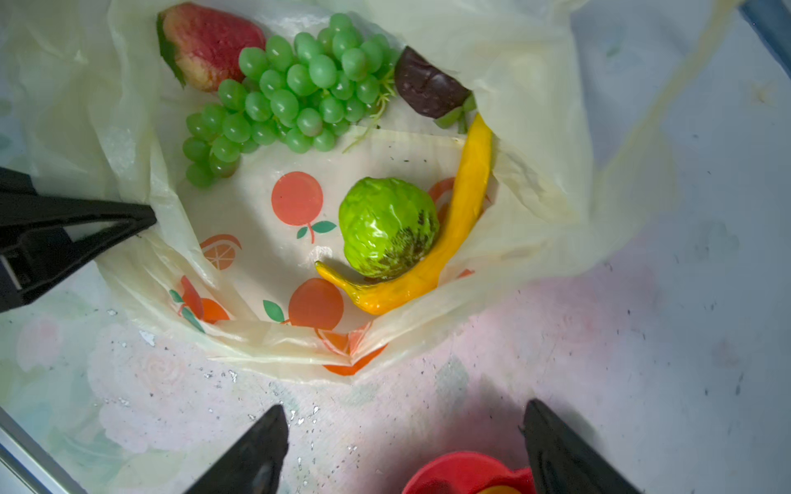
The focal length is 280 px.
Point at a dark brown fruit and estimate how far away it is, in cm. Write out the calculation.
Location: (428, 89)
Edge pixels: (395, 66), (454, 109)
Apparent size = sqrt((454 - 395)^2 + (109 - 66)^2) = 73 px
Physical size: about 5.4 cm
Distance from the camera = focal length * physical size / apparent size = 280 * 5.4 / 73 = 20.7 cm
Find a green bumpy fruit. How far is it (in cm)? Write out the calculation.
Location: (384, 226)
Edge pixels: (381, 178), (398, 276)
Apparent size = sqrt((398 - 381)^2 + (276 - 178)^2) = 99 px
Physical size: about 6.5 cm
Distance from the camera = focal length * physical size / apparent size = 280 * 6.5 / 99 = 18.4 cm
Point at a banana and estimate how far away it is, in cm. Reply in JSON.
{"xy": [462, 205], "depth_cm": 21.9}
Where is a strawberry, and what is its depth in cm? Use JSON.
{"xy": [209, 42], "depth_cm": 19.4}
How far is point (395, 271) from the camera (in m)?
0.200
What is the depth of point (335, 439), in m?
0.246
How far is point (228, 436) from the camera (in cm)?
24.0
